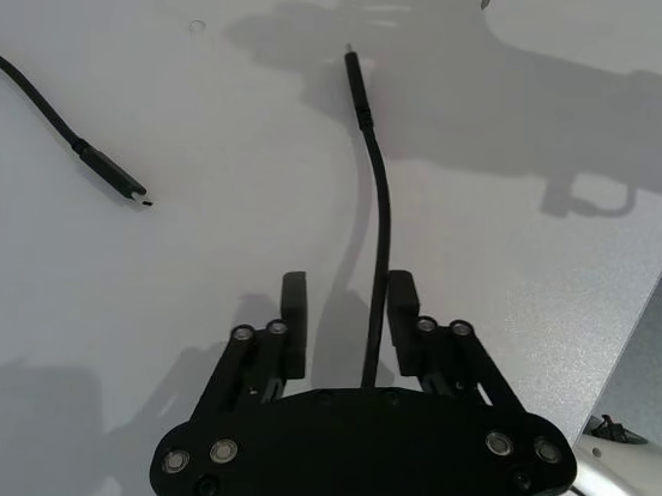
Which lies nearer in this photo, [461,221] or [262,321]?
[262,321]

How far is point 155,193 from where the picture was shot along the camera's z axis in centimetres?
19.3

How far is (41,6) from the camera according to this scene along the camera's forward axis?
21.8cm

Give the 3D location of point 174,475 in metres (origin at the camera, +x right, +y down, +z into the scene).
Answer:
(-0.032, 0.046, 0.096)

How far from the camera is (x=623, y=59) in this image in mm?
270

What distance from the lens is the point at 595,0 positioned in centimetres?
28.6

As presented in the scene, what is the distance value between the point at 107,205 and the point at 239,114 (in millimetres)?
70

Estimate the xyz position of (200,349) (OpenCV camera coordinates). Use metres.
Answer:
(-0.048, 0.037, 0.175)

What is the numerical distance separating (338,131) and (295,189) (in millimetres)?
38

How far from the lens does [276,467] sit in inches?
3.78

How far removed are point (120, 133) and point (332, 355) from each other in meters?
0.129

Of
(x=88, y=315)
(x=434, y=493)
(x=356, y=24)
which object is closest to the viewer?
(x=434, y=493)

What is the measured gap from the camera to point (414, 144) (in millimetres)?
223

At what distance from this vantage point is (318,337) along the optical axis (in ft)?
0.600

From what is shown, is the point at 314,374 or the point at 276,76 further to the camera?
the point at 276,76

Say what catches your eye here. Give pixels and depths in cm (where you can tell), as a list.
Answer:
- worktop (190, 134): 20.6 cm
- data cable (383, 206)

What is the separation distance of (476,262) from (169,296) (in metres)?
0.128

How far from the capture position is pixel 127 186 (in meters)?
0.184
